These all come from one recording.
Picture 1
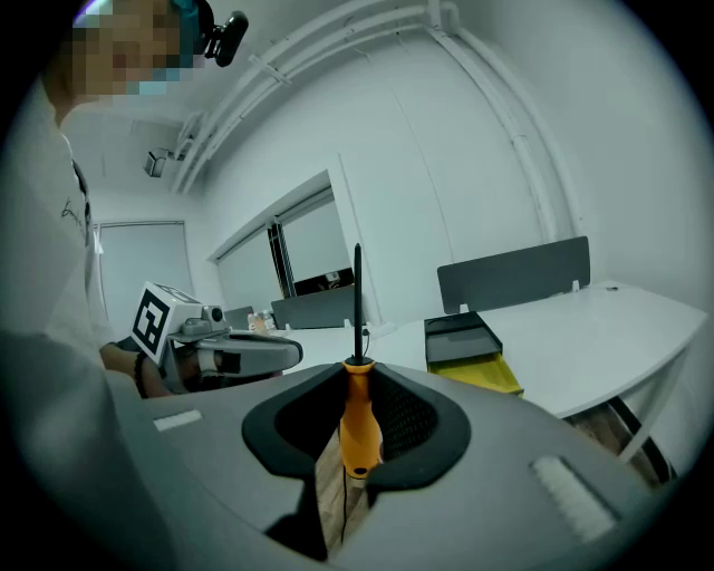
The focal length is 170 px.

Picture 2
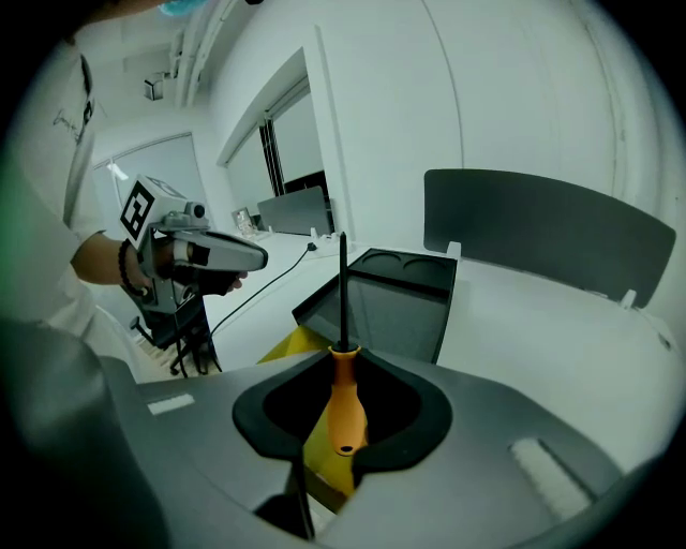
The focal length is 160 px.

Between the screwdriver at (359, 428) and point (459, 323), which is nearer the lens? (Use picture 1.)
screwdriver at (359, 428)

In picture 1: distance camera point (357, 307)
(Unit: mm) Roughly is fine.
114

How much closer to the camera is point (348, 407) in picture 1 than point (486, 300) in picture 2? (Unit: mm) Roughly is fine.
172

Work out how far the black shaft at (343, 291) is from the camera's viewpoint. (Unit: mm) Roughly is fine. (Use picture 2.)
113

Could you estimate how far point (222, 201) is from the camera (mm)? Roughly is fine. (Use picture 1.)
1603

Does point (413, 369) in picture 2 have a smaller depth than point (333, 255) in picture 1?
yes

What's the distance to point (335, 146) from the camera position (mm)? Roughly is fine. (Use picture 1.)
948

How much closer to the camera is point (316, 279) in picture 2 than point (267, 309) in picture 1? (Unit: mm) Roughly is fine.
1155

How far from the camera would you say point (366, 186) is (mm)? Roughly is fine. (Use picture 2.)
612

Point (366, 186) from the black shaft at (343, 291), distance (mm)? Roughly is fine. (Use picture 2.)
623

